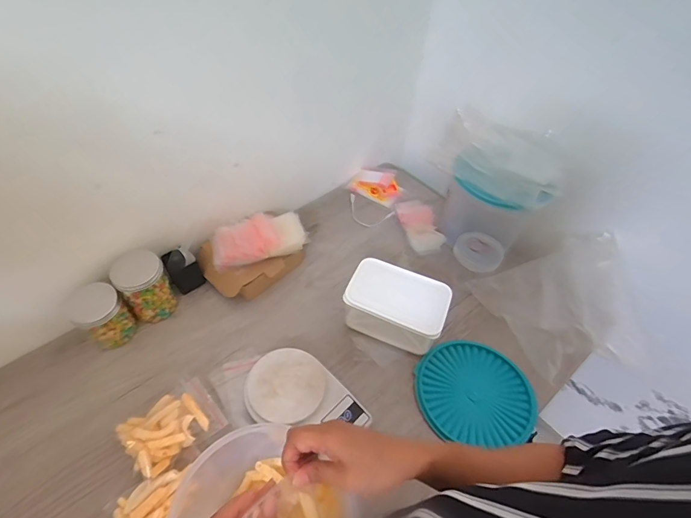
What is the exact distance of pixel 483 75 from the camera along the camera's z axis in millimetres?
930

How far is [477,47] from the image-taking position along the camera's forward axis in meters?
0.880

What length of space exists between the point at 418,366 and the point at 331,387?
17.7 centimetres

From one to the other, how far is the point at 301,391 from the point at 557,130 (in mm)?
750

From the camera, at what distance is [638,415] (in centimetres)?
107.6

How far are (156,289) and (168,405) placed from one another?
22.2 cm

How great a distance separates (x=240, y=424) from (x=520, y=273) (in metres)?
0.621

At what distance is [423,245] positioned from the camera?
3.127 ft

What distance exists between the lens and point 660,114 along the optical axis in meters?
0.672

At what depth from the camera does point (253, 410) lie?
26.17 inches

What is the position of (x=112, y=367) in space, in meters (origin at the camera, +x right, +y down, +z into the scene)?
(-0.443, 0.207, 0.721)

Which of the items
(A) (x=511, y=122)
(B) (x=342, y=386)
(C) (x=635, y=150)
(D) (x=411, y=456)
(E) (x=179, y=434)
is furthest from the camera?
(A) (x=511, y=122)

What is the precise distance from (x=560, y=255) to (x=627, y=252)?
5.63 inches

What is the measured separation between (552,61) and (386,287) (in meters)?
0.484

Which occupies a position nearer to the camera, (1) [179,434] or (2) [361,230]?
(1) [179,434]

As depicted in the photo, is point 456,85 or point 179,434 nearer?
point 179,434

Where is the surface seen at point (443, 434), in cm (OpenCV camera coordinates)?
(16.5, 30.2, 68.5)

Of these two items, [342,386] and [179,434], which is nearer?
[179,434]

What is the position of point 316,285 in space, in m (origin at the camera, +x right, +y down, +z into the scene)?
(-0.067, 0.061, 0.885)

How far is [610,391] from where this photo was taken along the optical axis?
1109 mm

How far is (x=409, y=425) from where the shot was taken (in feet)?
2.277

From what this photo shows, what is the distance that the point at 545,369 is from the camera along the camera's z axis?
0.738m

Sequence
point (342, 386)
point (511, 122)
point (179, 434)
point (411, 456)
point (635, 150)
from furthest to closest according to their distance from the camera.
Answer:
point (511, 122) > point (635, 150) > point (342, 386) > point (179, 434) > point (411, 456)
